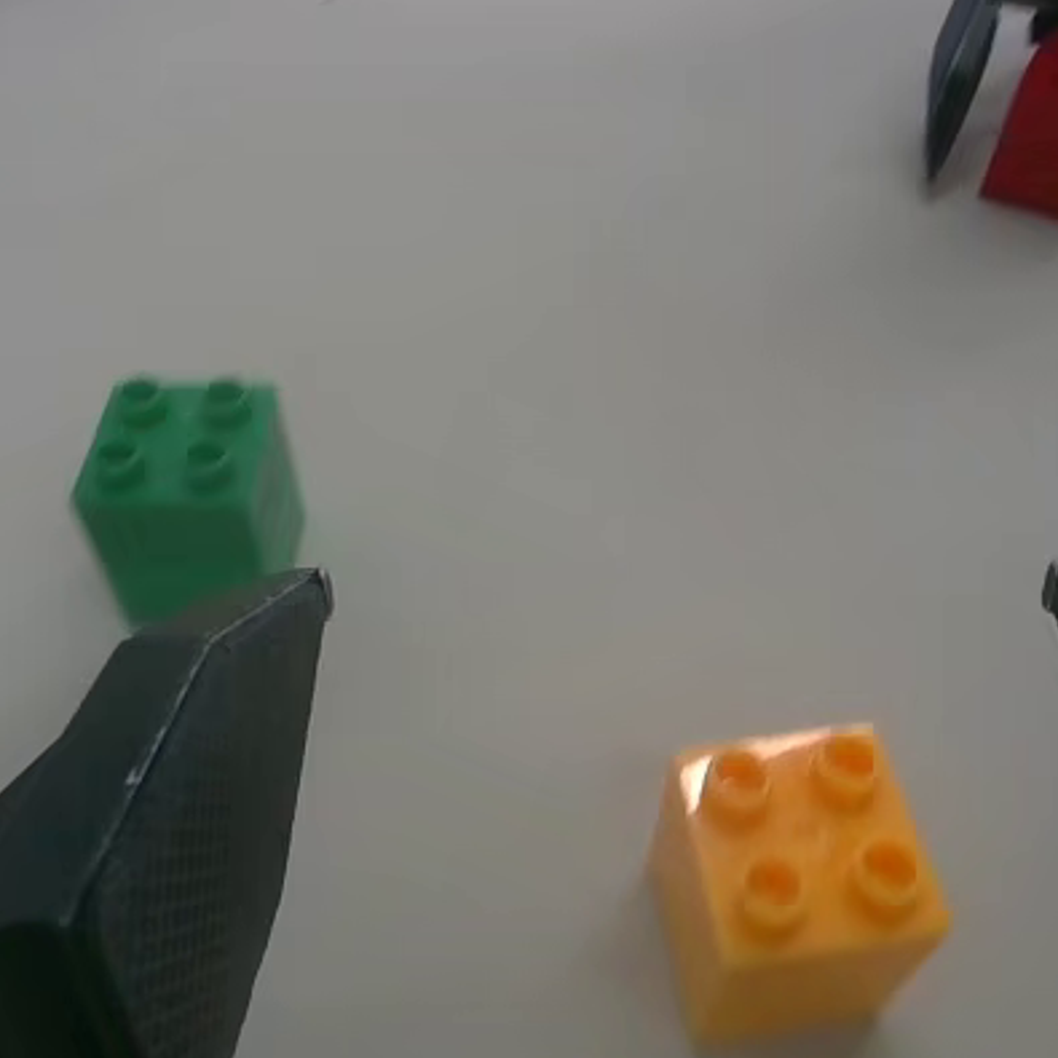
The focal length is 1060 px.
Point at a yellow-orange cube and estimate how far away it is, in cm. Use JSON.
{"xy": [791, 866], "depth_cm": 13.5}
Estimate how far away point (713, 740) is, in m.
0.18
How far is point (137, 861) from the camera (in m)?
0.06
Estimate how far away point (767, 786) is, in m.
0.14
